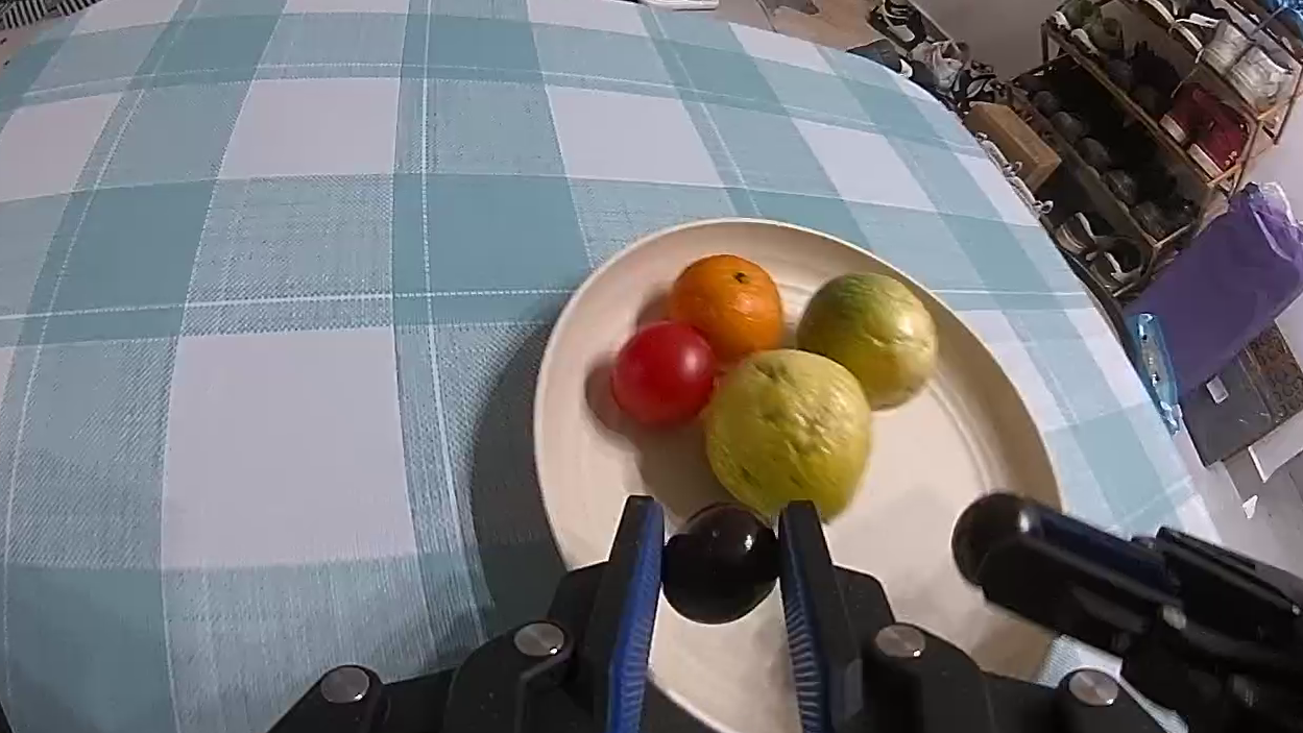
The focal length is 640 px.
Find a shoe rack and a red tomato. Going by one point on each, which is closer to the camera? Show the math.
Shoe rack: pixel (1186, 43), depth ≈ 107.1 cm
Red tomato: pixel (662, 373), depth ≈ 18.3 cm
Depths: 18.3 < 107.1
Closer: red tomato
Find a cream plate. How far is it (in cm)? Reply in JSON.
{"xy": [989, 449], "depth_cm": 24.9}
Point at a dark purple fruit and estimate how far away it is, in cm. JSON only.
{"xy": [720, 564], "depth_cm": 11.8}
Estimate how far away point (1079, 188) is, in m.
1.47
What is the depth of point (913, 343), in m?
0.21
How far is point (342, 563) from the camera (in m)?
0.14
